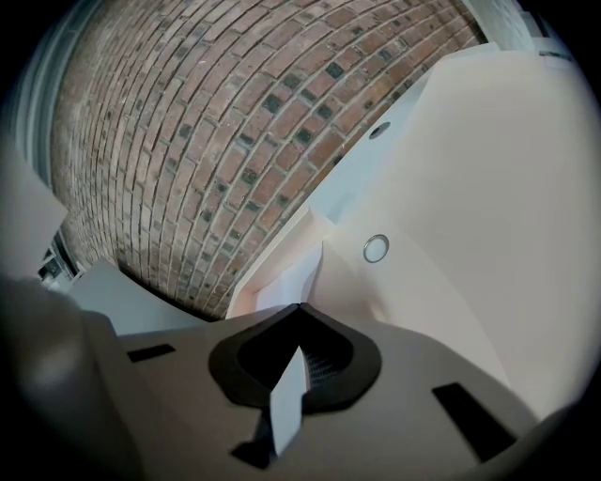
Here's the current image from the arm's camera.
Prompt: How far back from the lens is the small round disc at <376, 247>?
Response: 127 mm

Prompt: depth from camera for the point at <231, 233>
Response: 457 mm

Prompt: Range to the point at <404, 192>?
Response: 127 mm

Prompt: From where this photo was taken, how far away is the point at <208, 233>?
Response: 448 mm

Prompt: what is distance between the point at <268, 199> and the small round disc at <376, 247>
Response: 351 mm

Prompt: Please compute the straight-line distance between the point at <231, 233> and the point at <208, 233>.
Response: 86 mm

